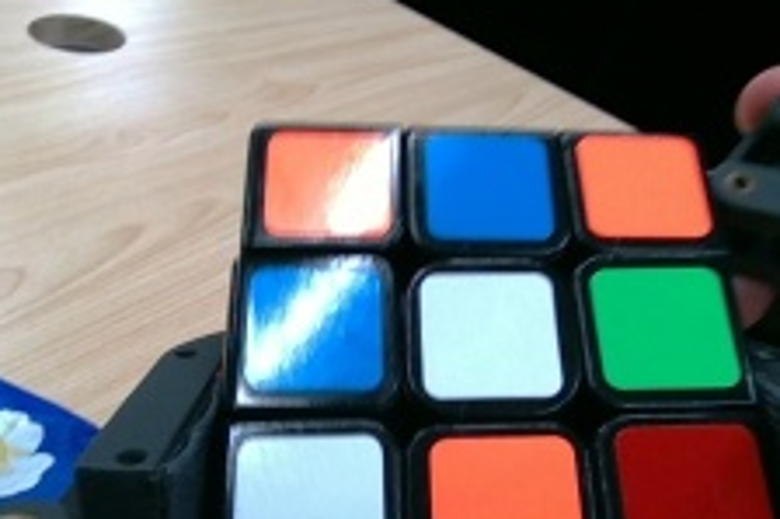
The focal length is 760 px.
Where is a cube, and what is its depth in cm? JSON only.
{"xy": [489, 374], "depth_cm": 8.3}
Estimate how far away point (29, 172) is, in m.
0.307
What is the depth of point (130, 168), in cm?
32.5
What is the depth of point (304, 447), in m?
0.080
